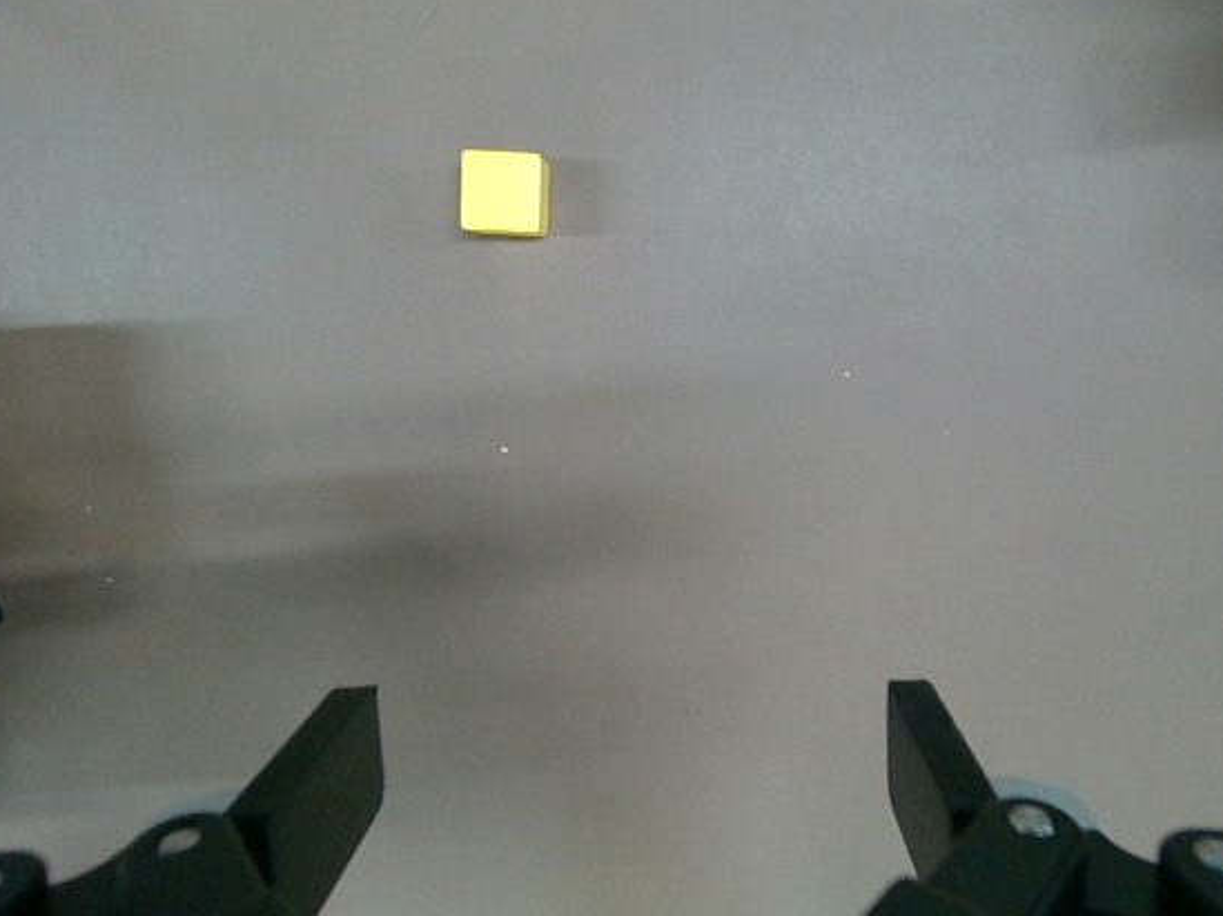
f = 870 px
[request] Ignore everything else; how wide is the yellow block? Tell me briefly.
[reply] Something like 5 cm.
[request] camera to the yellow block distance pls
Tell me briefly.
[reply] Somewhere near 54 cm.
